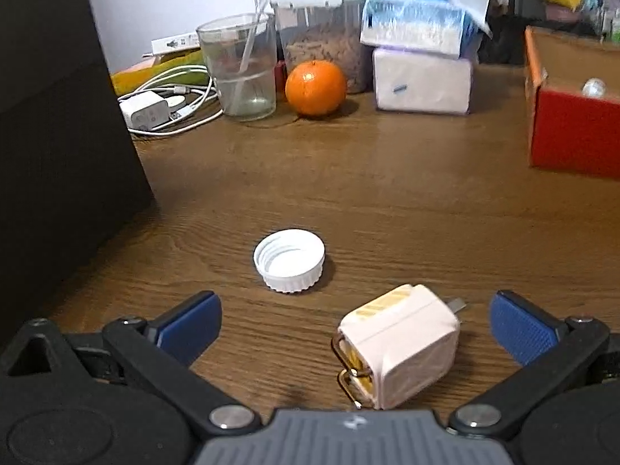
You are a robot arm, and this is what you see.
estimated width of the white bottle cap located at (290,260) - 1.7 in
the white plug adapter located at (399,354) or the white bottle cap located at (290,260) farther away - the white bottle cap
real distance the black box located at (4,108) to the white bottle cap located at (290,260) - 8.1 in
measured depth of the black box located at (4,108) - 7.4 in
